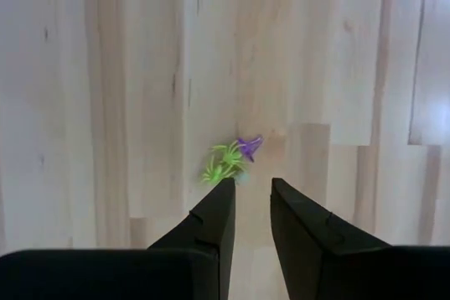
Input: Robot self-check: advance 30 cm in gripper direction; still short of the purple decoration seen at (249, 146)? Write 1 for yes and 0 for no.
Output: 0
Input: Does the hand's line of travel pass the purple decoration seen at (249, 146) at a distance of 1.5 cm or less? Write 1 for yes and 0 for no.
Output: 0
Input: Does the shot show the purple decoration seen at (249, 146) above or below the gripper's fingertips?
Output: above
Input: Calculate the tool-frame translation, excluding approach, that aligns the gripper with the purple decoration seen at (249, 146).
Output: 0.4 cm right, 2.6 cm down
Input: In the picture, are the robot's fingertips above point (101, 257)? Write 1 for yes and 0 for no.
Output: 1
